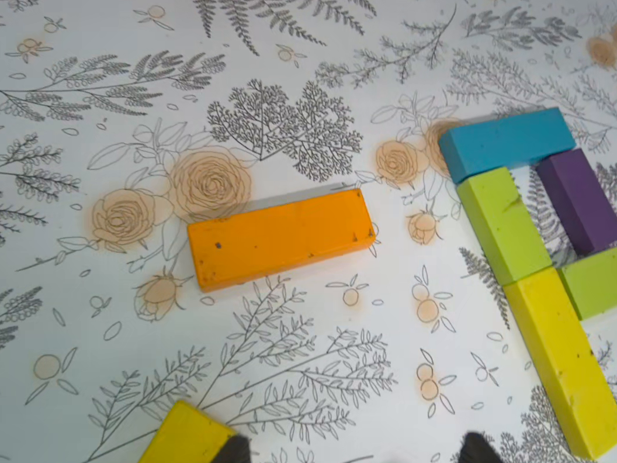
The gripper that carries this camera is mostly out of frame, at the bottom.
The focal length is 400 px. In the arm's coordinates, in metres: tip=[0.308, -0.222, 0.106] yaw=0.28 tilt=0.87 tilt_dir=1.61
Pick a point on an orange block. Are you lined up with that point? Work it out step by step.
Orange block: pixel (279, 239)
Where the gripper would land, going straight down: (294, 425)
Gap right in the picture ~ -0.013 m
Gap up in the picture ~ 0.077 m
Picture right, in the arm's axes = (cos(yaw), sin(yaw)) = (cos(0.28), sin(0.28)) = (0.961, 0.276)
Picture up, in the arm's axes = (-sin(yaw), cos(yaw)) = (-0.276, 0.961)
Move = gap right * picture right + gap up * picture up = -0.013 * (0.961, 0.276) + 0.077 * (-0.276, 0.961) = (-0.034, 0.070) m
Goal = tip + move = (0.308, -0.222) + (-0.034, 0.070) = (0.274, -0.152) m
Distance to move = sqrt((-0.034)**2 + 0.070**2) = 0.078 m
Lined up (within 0.02 m)? 0.078 >= 0.02, so no
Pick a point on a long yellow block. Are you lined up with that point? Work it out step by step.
Long yellow block: pixel (564, 361)
Where the gripper would land, going straight down: (294, 425)
Gap right in the picture ~ 0.139 m
Gap up in the picture ~ 0.027 m
Picture right, in the arm's axes = (cos(yaw), sin(yaw)) = (cos(0.28), sin(0.28)) = (0.961, 0.276)
Picture up, in the arm's axes = (-sin(yaw), cos(yaw)) = (-0.276, 0.961)
Move = gap right * picture right + gap up * picture up = 0.139 * (0.961, 0.276) + 0.027 * (-0.276, 0.961) = (0.126, 0.064) m
Goal = tip + move = (0.308, -0.222) + (0.126, 0.064) = (0.434, -0.158) m
Distance to move = sqrt(0.126**2 + 0.064**2) = 0.141 m
Lined up (within 0.02 m)? 0.141 >= 0.02, so no
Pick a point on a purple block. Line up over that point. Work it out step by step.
Purple block: pixel (580, 203)
Where the gripper would land, going straight down: (294, 425)
Gap right in the picture ~ 0.168 m
Gap up in the picture ~ 0.114 m
Picture right, in the arm's axes = (cos(yaw), sin(yaw)) = (cos(0.28), sin(0.28)) = (0.961, 0.276)
Picture up, in the arm's axes = (-sin(yaw), cos(yaw)) = (-0.276, 0.961)
Move = gap right * picture right + gap up * picture up = 0.168 * (0.961, 0.276) + 0.114 * (-0.276, 0.961) = (0.130, 0.156) m
Goal = tip + move = (0.308, -0.222) + (0.130, 0.156) = (0.438, -0.066) m
Distance to move = sqrt(0.130**2 + 0.156**2) = 0.203 m
Lined up before moving (within 0.02 m)? 0.203 >= 0.02, so no
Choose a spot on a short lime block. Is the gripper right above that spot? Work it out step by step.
Short lime block: pixel (607, 278)
Where the gripper would land, going straight down: (294, 425)
Gap right in the picture ~ 0.177 m
Gap up in the picture ~ 0.071 m
Picture right, in the arm's axes = (cos(yaw), sin(yaw)) = (cos(0.28), sin(0.28)) = (0.961, 0.276)
Picture up, in the arm's axes = (-sin(yaw), cos(yaw)) = (-0.276, 0.961)
Move = gap right * picture right + gap up * picture up = 0.177 * (0.961, 0.276) + 0.071 * (-0.276, 0.961) = (0.151, 0.117) m
Goal = tip + move = (0.308, -0.222) + (0.151, 0.117) = (0.459, -0.105) m
Distance to move = sqrt(0.151**2 + 0.117**2) = 0.191 m
Lined up (within 0.02 m)? 0.191 >= 0.02, so no
